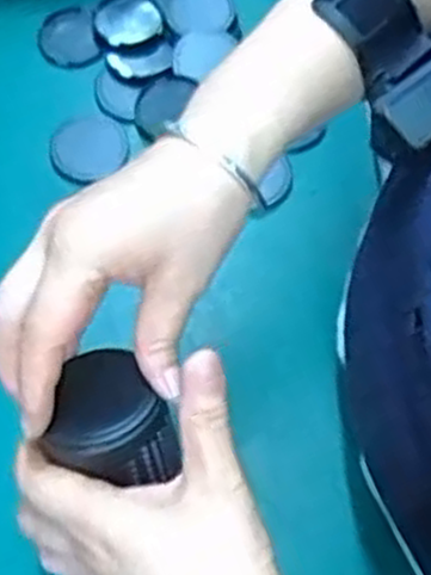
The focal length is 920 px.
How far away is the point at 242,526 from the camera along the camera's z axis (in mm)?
362

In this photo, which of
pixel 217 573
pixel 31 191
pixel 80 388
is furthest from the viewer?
pixel 31 191

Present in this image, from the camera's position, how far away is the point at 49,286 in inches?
14.06

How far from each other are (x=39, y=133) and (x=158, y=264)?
0.982 feet

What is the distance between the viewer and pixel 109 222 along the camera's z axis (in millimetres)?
367

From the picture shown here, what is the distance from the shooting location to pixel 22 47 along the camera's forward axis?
2.165ft

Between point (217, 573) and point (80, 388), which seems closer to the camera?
point (217, 573)

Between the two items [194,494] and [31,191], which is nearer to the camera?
[194,494]

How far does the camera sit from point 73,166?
2.033ft

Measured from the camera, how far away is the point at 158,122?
2.066ft

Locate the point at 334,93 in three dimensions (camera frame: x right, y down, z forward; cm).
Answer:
(5.1, -8.3, 38.4)

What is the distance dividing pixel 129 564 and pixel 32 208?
0.306 m

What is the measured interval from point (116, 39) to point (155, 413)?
351mm

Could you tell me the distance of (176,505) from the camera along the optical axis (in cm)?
36.8

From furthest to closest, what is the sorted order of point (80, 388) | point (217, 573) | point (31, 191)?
point (31, 191)
point (80, 388)
point (217, 573)

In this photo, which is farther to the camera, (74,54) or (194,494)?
(74,54)

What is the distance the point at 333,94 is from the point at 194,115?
0.061 metres

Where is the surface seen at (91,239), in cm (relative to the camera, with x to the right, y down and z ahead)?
(-4.8, -1.9, 36.2)

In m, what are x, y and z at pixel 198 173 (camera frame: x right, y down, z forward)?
(-0.007, -0.047, 0.376)

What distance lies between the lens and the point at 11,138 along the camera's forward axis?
63.4 centimetres

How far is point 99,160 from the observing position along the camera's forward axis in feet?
2.039

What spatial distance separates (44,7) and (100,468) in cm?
40.0
